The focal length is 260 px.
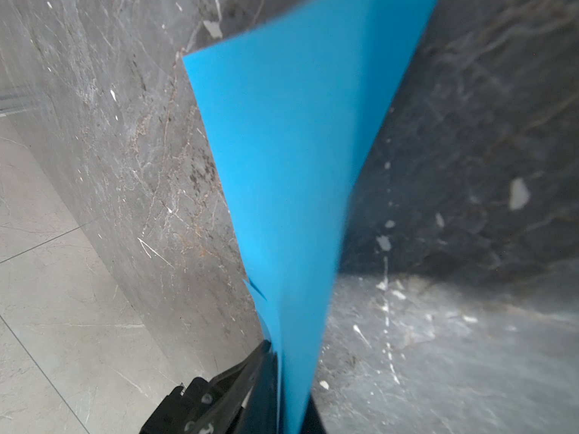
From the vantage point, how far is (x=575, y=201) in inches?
2.21

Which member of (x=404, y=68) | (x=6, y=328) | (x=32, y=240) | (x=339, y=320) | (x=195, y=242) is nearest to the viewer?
(x=404, y=68)

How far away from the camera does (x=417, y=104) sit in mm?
65

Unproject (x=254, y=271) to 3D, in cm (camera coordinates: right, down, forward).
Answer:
(-2.1, 3.0, 14.9)

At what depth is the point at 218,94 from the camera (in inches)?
4.09

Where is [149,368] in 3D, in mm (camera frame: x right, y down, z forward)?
(-342, 345, 607)

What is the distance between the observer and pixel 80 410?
1.691 ft

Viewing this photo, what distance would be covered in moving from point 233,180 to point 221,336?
6.96 inches

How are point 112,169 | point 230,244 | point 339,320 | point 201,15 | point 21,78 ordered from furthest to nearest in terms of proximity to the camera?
point 21,78 → point 112,169 → point 230,244 → point 339,320 → point 201,15

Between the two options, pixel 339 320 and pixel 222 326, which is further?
pixel 222 326

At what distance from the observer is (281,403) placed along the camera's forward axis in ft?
0.23

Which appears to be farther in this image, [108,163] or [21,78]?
[21,78]

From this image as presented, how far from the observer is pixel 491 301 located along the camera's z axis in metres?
0.08

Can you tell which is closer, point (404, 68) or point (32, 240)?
point (404, 68)

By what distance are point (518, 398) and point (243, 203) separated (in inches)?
4.79

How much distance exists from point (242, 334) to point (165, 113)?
0.529 ft

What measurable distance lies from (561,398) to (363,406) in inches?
3.55

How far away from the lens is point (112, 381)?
557 millimetres

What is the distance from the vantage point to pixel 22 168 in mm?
531

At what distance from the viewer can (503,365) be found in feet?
0.27

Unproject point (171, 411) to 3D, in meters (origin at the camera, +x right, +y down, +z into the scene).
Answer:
(-0.079, 0.121, 0.166)

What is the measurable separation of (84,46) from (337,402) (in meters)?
0.26

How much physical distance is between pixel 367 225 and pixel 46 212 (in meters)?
0.72
